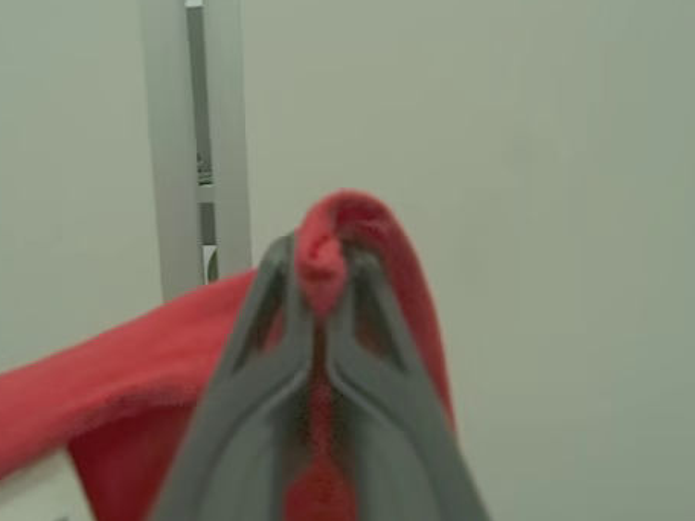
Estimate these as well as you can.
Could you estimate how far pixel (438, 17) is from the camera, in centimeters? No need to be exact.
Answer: Pixel (438, 17) sits about 62 centimeters away.
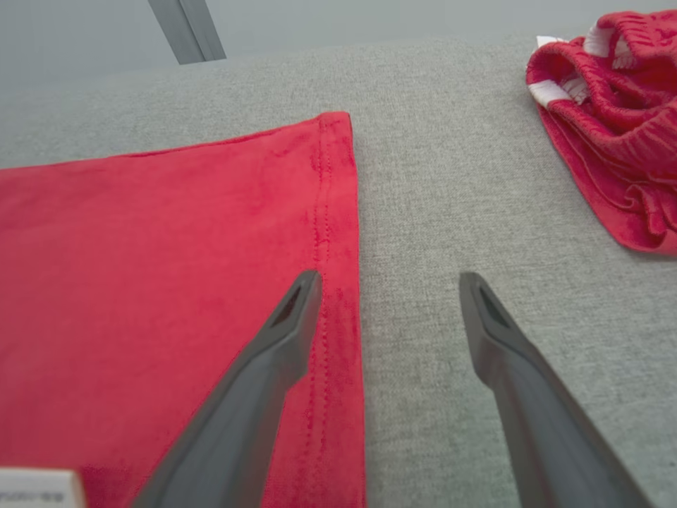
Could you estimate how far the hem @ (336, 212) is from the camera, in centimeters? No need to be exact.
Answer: The hem @ (336, 212) sits about 14 centimeters away.
